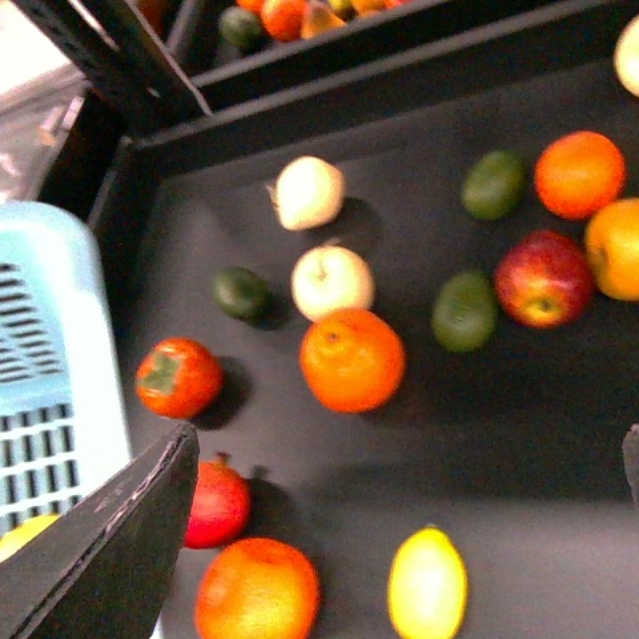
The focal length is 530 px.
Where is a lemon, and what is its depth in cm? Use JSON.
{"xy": [429, 579], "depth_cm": 38.0}
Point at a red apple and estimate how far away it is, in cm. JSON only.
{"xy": [543, 276], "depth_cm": 44.0}
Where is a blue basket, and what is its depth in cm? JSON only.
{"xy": [32, 438], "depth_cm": 41.2}
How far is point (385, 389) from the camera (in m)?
0.48
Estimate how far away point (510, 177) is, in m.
0.53
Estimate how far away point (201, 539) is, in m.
0.45
